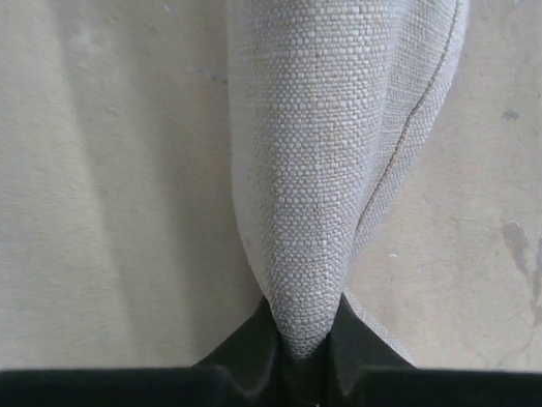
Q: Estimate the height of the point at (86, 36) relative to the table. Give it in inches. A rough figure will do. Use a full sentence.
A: Relative to the table, the height of the point at (86, 36) is 0 in.
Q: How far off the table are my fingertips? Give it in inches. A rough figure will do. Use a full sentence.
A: The fingertips are 1 in off the table.
